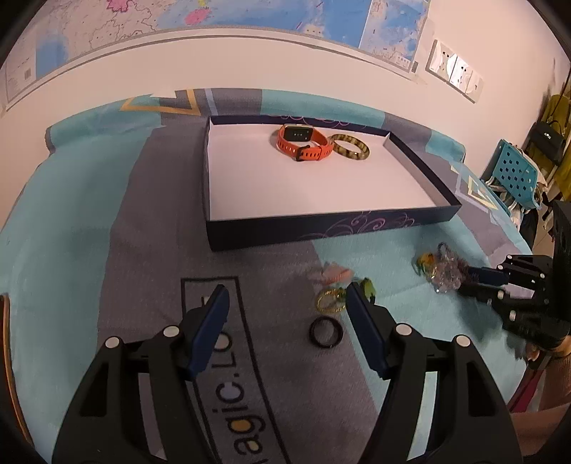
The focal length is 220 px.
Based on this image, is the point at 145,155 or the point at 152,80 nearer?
the point at 145,155

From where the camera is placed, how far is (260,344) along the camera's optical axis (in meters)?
0.118

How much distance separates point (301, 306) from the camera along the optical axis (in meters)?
0.140

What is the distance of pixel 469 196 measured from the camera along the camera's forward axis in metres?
0.313

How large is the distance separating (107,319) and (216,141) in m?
0.231

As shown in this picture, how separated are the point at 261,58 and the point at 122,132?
25.6 cm

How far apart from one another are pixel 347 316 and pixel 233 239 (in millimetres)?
95

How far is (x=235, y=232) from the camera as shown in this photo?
144 mm

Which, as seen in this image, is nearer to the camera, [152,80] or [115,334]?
[115,334]

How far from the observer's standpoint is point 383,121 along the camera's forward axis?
1.267 feet

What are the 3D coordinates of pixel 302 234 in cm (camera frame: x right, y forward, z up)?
(1.2, 16.6, -0.3)

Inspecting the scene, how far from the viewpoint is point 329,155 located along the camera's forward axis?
0.896 feet

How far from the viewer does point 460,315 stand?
0.149m

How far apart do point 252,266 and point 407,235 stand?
15.9 cm

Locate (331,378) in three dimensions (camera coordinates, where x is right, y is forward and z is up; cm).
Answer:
(2.7, 10.9, -9.0)

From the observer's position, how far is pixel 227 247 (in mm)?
154

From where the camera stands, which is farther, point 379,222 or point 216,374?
point 379,222

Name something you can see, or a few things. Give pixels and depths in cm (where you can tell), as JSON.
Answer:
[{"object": "blue perforated chair", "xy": [513, 175]}, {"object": "orange watch", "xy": [303, 142]}, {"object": "gold ring", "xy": [331, 301]}, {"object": "black ring", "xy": [326, 332]}, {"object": "dark blue tray", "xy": [321, 228], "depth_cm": 16.8}, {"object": "mottled bangle", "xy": [350, 146]}]
